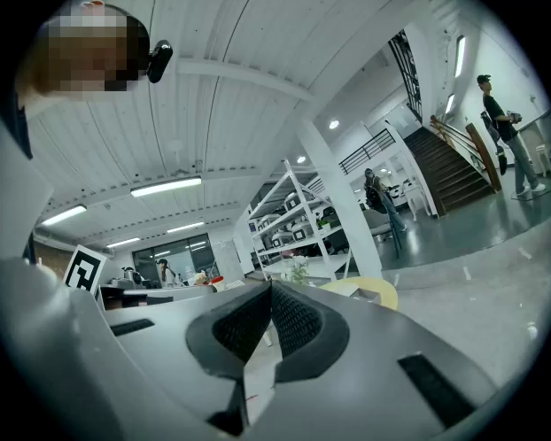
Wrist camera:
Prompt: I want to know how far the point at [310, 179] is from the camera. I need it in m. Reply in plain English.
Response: Depth: 1.99 metres.

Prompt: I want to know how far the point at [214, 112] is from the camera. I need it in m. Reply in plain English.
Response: Depth: 1.34 metres.

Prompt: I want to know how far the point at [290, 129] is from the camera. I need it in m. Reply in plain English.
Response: Depth: 1.93 metres.

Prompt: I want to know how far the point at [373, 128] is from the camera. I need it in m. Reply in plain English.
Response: Depth: 4.67 metres.

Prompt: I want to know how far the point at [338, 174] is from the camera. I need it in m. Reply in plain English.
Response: Depth: 1.57 metres.

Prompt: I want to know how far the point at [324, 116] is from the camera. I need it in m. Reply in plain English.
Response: Depth: 4.54 metres.

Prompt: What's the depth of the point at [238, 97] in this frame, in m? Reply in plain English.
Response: 1.26 metres.

